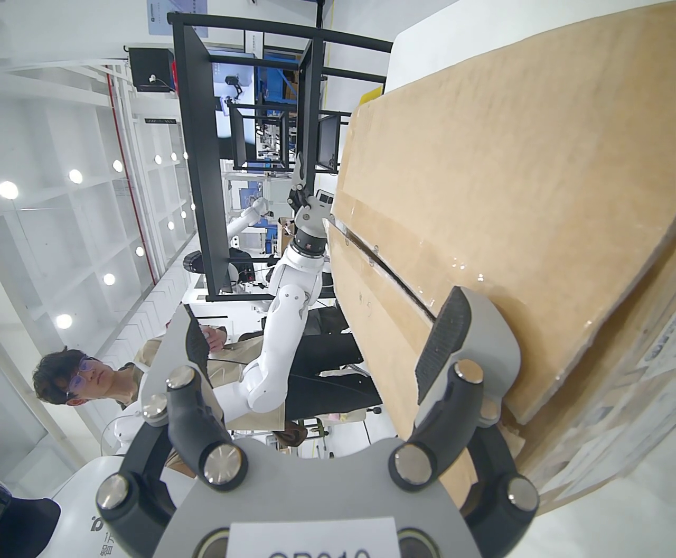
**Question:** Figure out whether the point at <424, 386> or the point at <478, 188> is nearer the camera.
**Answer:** The point at <424, 386> is closer.

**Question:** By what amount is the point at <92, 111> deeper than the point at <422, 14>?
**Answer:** I'd say 234cm.

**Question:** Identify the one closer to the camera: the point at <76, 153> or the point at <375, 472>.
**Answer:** The point at <375, 472> is closest.

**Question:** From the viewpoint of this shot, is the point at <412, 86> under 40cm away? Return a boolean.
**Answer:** True

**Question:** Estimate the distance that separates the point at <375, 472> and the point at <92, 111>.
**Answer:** It's about 584cm.

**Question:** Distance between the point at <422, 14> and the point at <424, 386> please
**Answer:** Approximately 199cm.

